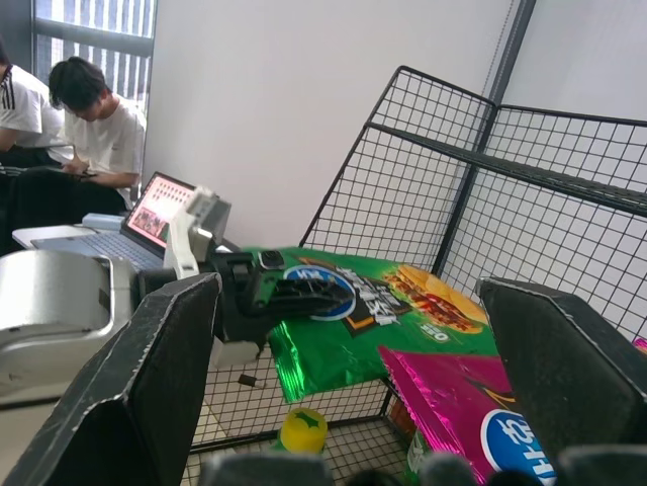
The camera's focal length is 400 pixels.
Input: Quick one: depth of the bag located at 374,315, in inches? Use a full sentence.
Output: The camera is separated from the bag located at 374,315 by 10.2 in.
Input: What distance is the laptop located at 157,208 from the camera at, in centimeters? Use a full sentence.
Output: From the lens, the laptop located at 157,208 is about 110.6 cm away.
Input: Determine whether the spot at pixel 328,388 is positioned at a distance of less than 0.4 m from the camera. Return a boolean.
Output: True
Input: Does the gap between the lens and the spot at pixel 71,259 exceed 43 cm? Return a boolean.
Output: False
